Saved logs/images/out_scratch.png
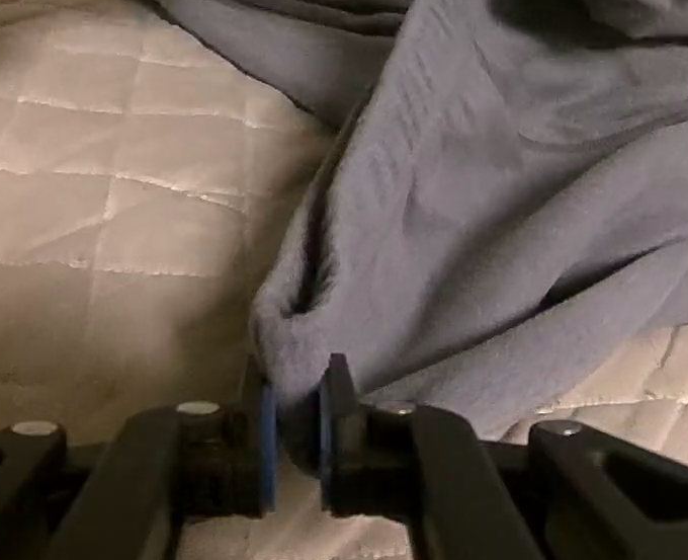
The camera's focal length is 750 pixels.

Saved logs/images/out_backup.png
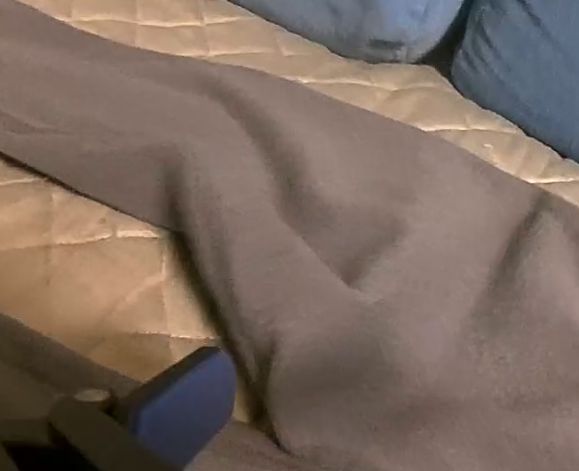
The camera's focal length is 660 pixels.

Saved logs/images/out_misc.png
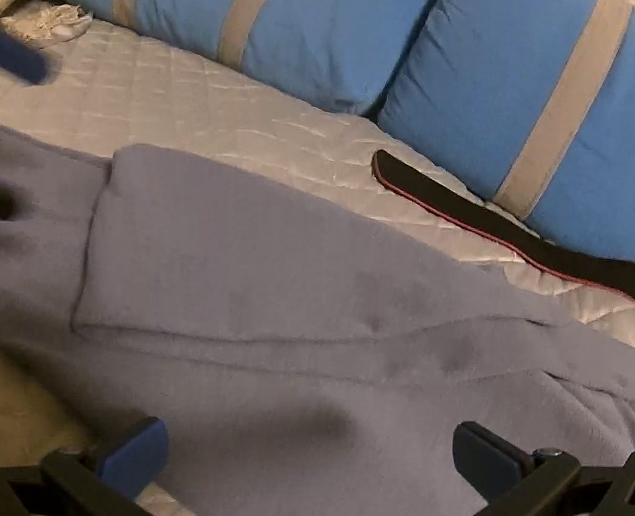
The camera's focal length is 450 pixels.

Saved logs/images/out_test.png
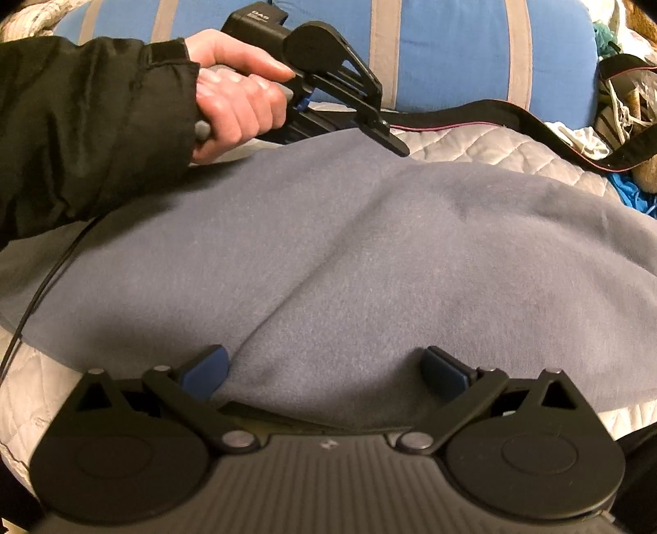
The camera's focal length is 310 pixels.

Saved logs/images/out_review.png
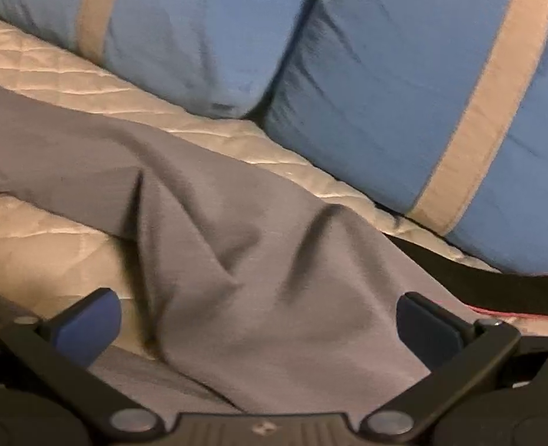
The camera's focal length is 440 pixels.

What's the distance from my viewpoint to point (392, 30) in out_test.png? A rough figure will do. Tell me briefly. Estimated at 33 centimeters.
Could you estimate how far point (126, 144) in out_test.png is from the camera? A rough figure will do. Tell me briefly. Looks like 11 centimeters.
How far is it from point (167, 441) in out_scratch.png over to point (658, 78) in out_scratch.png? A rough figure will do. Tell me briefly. Around 22 centimeters, point to point.
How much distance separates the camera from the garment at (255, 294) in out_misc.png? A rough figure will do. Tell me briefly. 23 centimeters from the camera.
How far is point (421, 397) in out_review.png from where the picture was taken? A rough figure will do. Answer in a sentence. It's roughly 6 centimeters from the lens.
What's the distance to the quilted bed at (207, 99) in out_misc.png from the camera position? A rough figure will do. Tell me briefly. Maybe 46 centimeters.
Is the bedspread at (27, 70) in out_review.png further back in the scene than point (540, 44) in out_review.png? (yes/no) Yes
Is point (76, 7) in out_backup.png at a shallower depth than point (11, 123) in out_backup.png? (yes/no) No
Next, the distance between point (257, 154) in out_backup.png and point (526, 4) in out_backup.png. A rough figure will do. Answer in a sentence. The distance is about 19 centimeters.
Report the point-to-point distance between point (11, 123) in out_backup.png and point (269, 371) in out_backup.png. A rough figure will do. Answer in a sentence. The distance is about 18 centimeters.
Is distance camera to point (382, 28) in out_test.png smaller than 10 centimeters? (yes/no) No
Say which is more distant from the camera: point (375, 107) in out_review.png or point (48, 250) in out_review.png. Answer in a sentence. Point (375, 107) in out_review.png is the farther one.
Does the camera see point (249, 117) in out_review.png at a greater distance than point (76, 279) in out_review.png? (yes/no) Yes
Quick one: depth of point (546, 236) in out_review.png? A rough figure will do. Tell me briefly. 36 centimeters, roughly.
